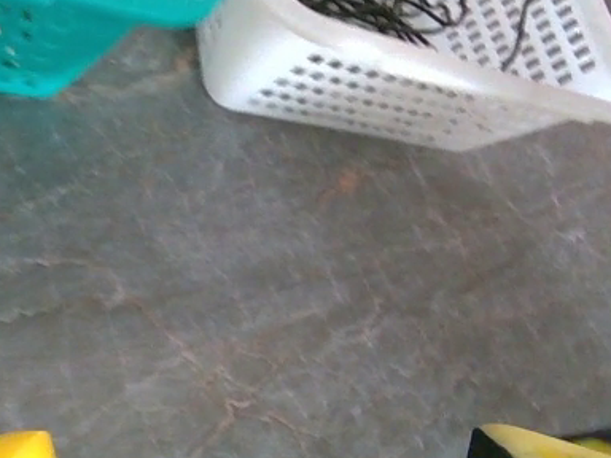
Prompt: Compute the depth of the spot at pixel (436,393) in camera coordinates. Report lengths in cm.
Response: Approximately 33.4 cm.

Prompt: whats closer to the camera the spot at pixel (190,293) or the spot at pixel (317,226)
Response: The spot at pixel (190,293).

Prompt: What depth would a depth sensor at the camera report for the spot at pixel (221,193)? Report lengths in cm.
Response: Approximately 31.0 cm.

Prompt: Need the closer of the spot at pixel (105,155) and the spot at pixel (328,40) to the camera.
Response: The spot at pixel (328,40).

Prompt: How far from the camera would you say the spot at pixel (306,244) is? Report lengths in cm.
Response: Approximately 32.6 cm.

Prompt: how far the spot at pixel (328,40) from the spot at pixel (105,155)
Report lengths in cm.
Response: Approximately 11.7 cm.

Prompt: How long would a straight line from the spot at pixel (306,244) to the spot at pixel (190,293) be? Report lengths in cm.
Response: Approximately 7.5 cm.

